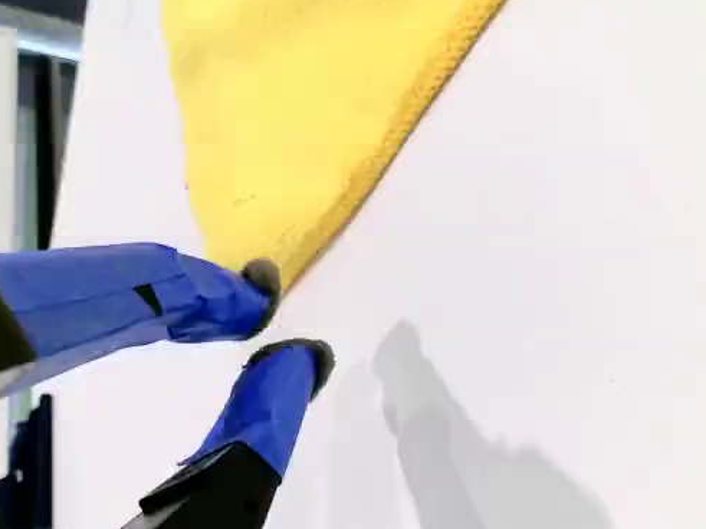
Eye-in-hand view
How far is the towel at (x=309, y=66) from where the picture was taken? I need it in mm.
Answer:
169
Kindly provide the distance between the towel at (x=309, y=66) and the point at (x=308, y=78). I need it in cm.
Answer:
0.3
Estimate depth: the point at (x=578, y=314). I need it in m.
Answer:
0.109
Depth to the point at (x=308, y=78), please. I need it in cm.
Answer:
17.0
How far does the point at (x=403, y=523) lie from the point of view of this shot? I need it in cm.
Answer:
14.3
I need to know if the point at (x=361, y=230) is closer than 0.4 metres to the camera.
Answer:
yep
